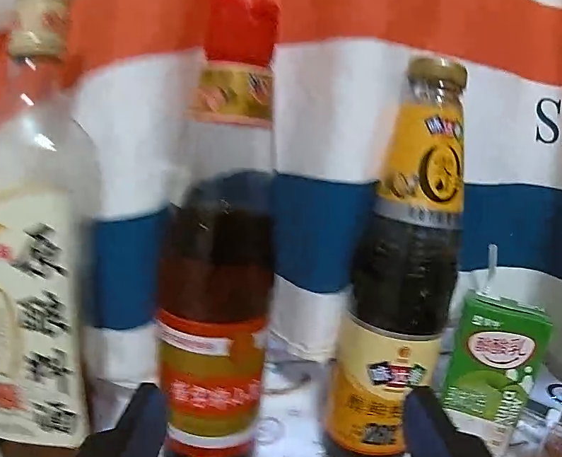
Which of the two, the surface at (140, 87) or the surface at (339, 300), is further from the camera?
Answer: surface at (339, 300)
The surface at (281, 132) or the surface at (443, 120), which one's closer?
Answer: surface at (443, 120)
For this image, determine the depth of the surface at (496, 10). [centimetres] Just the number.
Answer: 23.2
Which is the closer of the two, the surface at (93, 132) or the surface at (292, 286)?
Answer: surface at (93, 132)
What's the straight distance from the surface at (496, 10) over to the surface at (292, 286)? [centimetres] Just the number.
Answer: 22.3
